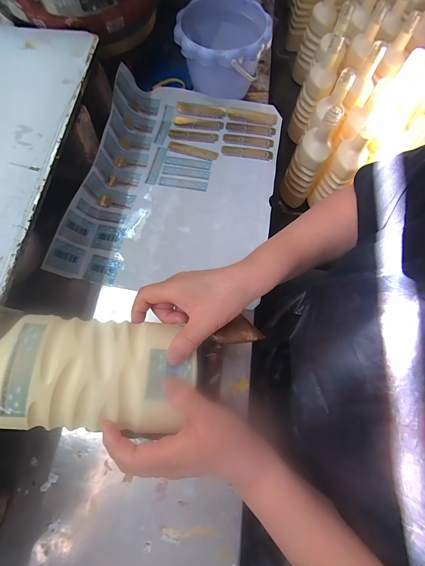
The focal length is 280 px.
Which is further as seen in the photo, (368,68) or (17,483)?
(368,68)

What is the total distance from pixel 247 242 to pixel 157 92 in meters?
0.340

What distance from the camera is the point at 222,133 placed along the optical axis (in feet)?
1.692

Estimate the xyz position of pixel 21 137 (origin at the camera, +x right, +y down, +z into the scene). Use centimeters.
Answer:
(-24.0, -18.3, 34.8)

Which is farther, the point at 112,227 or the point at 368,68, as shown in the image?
the point at 368,68

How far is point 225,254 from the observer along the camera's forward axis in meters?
0.443

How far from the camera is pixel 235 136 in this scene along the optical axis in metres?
0.515

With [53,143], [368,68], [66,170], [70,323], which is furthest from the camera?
[368,68]

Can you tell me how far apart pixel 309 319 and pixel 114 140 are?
0.430m

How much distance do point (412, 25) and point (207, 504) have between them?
3.512 feet

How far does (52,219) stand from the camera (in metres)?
0.453

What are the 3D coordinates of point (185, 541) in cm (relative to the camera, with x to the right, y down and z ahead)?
(-3.2, 30.6, 32.7)

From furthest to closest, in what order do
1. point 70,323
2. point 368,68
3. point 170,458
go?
point 368,68 > point 70,323 > point 170,458

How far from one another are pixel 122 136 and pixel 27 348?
1.343 feet

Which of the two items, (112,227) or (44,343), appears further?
(112,227)

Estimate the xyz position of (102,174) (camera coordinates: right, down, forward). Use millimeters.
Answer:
(-182, -181, 459)

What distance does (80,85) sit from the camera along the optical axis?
1.221 ft

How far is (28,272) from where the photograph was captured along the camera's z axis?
439 mm

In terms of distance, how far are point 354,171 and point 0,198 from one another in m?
0.643

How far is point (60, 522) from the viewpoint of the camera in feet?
1.097

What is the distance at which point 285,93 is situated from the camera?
1144 millimetres

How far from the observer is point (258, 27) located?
1.528 feet

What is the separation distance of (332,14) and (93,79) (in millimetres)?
865
